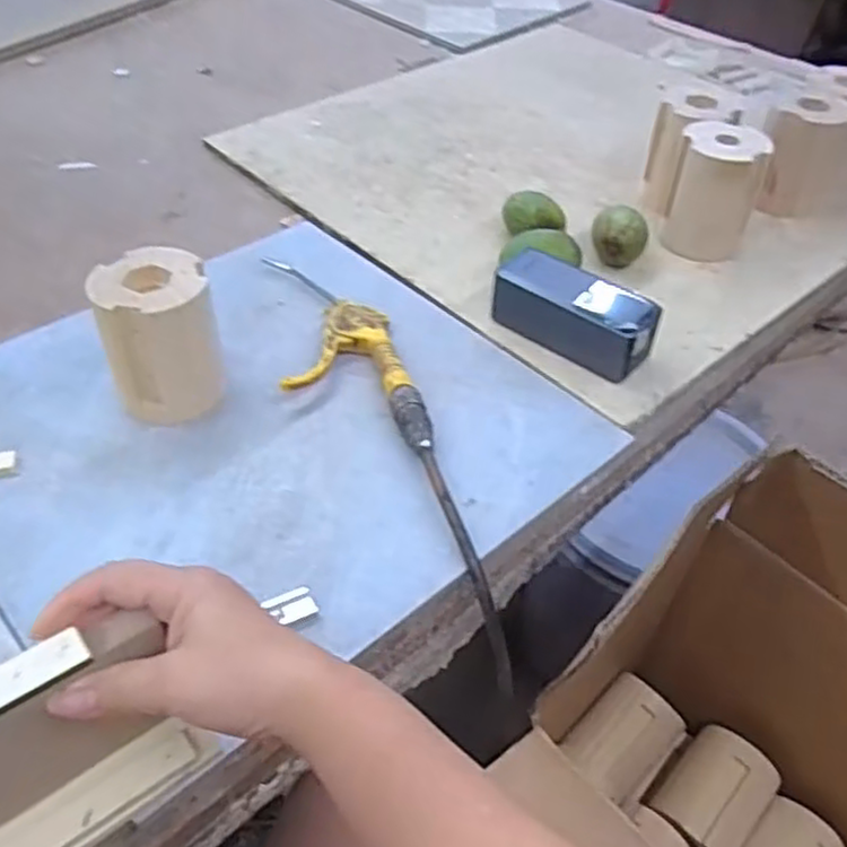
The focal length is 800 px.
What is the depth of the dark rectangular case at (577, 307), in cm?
65.2
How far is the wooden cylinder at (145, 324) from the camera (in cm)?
56.7
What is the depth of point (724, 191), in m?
0.71
